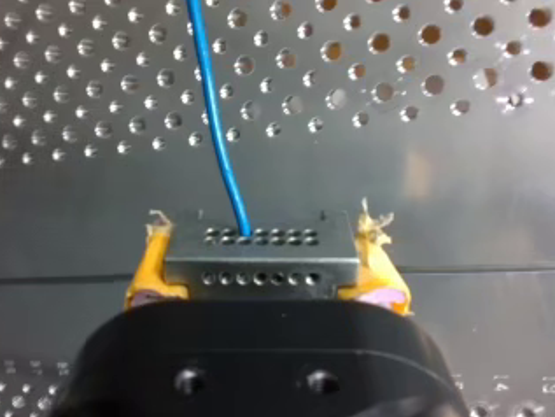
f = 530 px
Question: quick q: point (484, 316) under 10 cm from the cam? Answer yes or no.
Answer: No

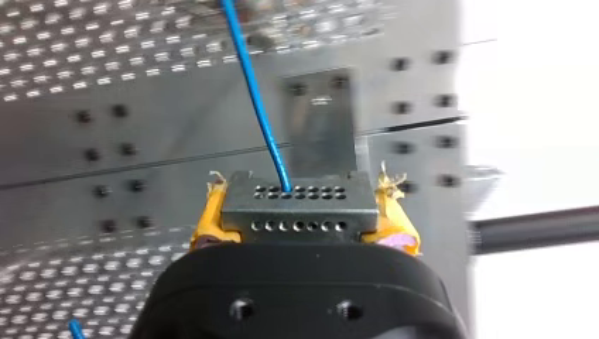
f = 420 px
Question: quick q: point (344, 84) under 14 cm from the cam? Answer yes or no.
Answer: No

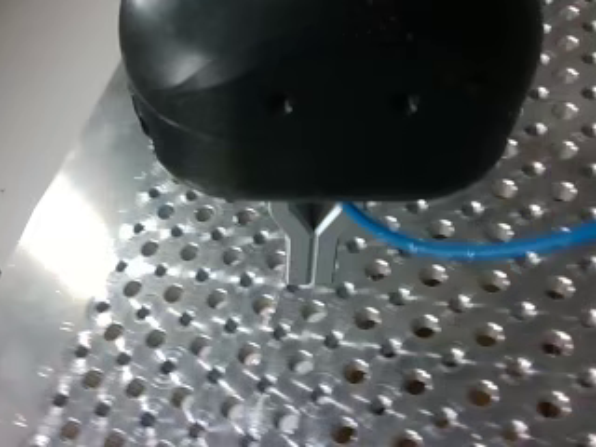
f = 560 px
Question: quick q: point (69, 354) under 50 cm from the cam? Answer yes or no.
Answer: Yes

